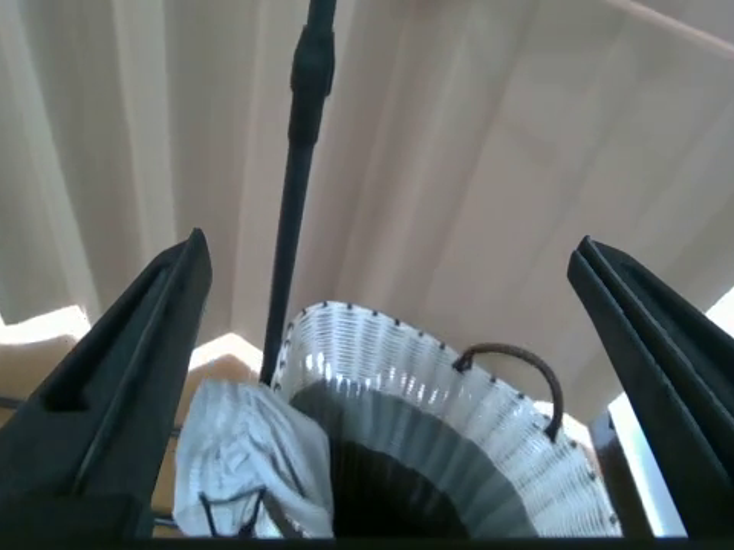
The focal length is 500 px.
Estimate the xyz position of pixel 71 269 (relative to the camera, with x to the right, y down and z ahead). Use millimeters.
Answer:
(-577, -11, 950)

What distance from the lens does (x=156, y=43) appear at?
66.6cm

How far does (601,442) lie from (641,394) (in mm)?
1096

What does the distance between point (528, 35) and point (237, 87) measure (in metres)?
0.412

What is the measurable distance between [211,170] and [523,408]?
58.2 cm

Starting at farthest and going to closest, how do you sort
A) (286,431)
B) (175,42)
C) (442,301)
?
(442,301), (175,42), (286,431)

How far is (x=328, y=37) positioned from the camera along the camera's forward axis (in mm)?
381

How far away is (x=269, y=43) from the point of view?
0.650 m

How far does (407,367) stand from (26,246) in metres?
0.714

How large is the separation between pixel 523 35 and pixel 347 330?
481 mm

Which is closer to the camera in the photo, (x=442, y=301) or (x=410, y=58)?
(x=410, y=58)

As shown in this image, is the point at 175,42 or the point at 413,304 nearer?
the point at 175,42

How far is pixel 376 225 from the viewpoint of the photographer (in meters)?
0.892

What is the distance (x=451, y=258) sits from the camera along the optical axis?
0.964 meters

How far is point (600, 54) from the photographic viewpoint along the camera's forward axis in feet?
2.300

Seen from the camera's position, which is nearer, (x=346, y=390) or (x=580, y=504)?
(x=580, y=504)

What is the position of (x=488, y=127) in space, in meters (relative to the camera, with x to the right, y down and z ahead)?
(0.191, -0.232, 0.782)

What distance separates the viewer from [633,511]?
0.955m

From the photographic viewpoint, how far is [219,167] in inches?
30.94

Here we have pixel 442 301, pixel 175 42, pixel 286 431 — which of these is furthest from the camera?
pixel 442 301

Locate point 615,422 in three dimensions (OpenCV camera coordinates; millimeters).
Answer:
(545, 324, 1092)

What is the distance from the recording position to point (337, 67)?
0.680 meters

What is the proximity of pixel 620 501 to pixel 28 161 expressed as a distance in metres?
1.258
